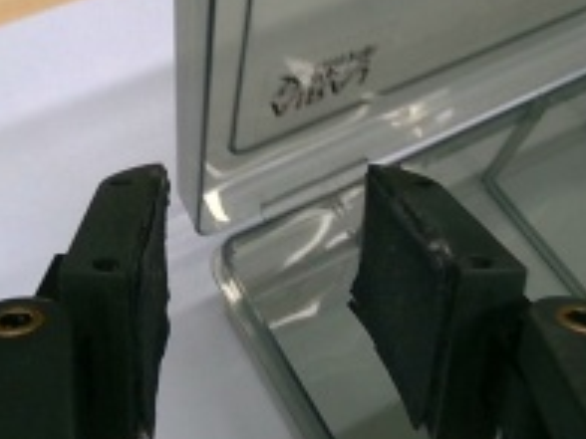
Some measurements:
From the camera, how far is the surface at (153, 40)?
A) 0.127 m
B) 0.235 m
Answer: B) 0.235 m
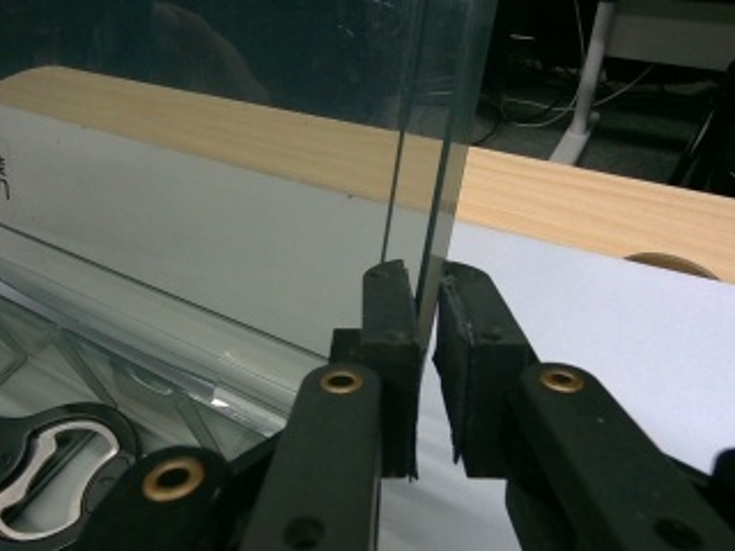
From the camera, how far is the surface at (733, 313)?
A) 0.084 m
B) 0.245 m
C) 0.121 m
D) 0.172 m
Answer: D) 0.172 m
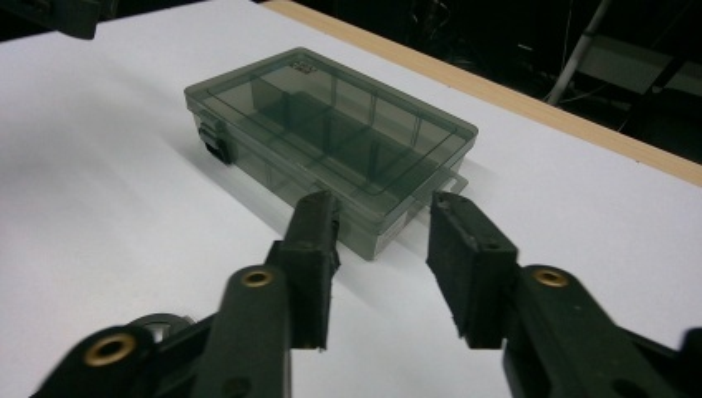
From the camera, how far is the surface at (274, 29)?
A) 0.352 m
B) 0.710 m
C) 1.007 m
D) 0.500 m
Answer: D) 0.500 m
